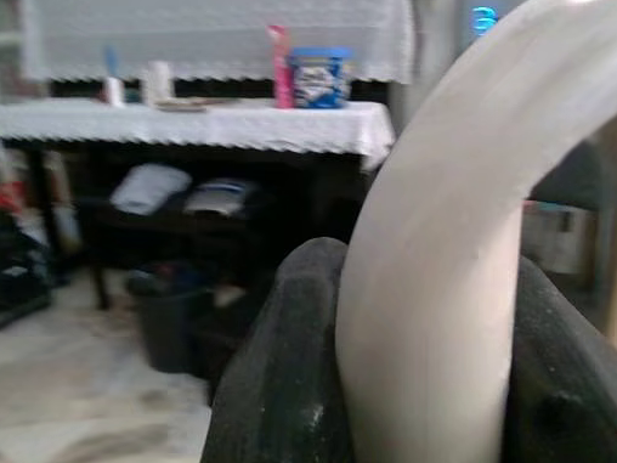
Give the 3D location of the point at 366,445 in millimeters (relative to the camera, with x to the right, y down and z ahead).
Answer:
(7, 27, 61)

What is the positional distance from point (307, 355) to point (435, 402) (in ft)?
0.052

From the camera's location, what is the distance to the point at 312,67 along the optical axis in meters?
1.303

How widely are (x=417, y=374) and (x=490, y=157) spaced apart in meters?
0.027

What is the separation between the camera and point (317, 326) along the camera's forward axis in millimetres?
62

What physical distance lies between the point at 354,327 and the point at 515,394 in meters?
0.022

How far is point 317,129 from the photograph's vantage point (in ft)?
4.270

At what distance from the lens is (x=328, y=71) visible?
129.8cm

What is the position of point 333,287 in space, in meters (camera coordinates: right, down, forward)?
(0.004, 0.008, 0.068)

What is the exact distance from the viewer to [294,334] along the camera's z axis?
6.1 centimetres

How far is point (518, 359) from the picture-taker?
0.200ft

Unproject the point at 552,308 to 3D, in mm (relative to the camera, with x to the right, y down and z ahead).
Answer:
(34, 11, 66)

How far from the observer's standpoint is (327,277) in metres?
0.069

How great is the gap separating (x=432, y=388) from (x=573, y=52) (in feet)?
0.144

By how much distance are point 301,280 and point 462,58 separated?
0.127 ft

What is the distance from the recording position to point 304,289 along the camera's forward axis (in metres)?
0.068

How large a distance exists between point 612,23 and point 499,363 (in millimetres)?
43

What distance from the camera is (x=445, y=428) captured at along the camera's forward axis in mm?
57
